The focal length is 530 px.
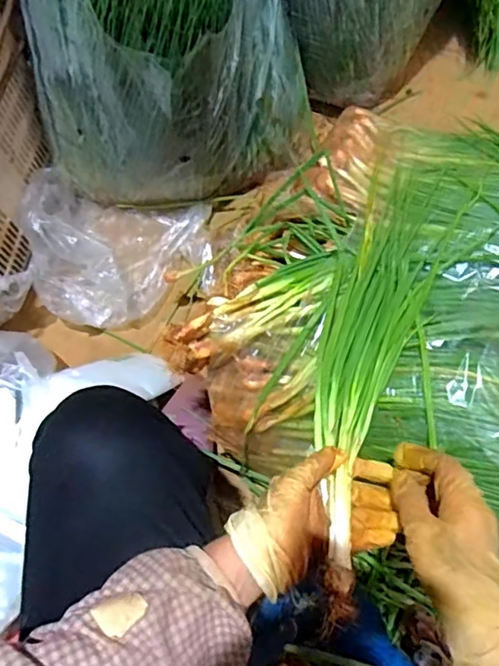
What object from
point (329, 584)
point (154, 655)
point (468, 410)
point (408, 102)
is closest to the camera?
point (154, 655)

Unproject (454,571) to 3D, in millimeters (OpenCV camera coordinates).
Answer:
(136, 157, 352)

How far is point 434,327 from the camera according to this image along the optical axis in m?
0.53

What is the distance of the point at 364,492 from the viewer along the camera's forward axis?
1.479 feet

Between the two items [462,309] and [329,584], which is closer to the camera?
[329,584]

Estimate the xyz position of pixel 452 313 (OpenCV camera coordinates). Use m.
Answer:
(0.206, -0.021, 0.531)

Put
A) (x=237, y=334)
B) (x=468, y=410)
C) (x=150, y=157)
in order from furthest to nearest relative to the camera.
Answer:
1. (x=150, y=157)
2. (x=237, y=334)
3. (x=468, y=410)

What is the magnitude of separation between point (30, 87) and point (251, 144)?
34.8 cm

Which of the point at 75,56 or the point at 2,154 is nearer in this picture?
the point at 75,56

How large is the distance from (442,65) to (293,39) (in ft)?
1.17

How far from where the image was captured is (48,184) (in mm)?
825

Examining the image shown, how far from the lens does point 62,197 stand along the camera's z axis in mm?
852

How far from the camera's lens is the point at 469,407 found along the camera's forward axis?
490 millimetres

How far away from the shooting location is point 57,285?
839mm

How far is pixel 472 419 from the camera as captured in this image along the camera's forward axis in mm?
490

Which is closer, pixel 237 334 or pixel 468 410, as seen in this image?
pixel 468 410

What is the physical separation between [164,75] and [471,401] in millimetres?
515

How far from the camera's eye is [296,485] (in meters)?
0.41

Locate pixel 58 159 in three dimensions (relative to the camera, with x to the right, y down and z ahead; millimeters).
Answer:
(-310, -283, 852)

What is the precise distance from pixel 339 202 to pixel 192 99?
25.1 cm

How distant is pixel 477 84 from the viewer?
3.181ft

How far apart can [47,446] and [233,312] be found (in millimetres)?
237

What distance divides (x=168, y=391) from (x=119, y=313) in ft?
0.55
